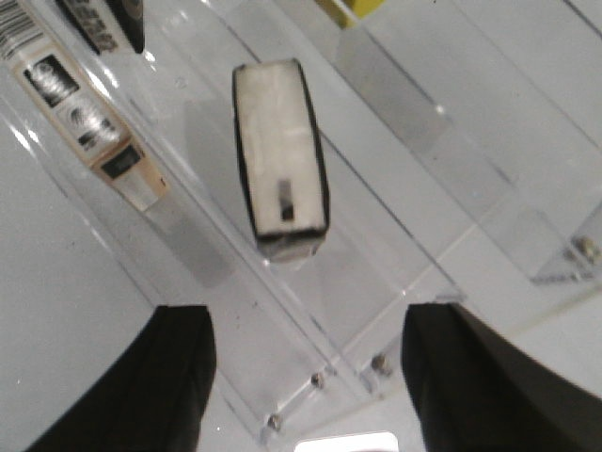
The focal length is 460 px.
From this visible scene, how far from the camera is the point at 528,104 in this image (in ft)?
1.066

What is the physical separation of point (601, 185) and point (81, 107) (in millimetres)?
321

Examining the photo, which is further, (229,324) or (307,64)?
(307,64)

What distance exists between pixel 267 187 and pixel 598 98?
30.1 centimetres

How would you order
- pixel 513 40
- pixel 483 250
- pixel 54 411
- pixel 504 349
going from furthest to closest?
pixel 513 40 > pixel 483 250 > pixel 54 411 > pixel 504 349

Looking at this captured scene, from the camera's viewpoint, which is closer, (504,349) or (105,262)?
(504,349)

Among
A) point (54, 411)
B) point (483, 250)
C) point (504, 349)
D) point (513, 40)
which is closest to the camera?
point (504, 349)

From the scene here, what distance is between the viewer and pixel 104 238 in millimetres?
280

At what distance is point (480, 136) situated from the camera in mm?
316

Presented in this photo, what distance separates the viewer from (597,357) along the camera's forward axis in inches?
11.37

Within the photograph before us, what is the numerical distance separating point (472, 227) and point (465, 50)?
0.419 feet

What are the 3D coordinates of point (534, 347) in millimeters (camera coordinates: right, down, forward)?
(145, 81, 287)

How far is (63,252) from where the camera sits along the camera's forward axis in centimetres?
27.7

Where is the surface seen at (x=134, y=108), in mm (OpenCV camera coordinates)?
(-104, -67, 296)

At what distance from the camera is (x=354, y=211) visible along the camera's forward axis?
0.975 ft

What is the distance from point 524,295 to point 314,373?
0.141 metres

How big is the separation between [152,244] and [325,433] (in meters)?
0.150

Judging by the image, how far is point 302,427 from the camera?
0.266 m

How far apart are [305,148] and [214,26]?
21.1 centimetres

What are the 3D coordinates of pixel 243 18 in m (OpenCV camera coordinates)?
(-0.038, -0.135, 0.320)

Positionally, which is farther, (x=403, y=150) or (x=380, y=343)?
(x=403, y=150)

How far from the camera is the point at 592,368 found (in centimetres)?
28.7

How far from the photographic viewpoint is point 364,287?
0.287 metres
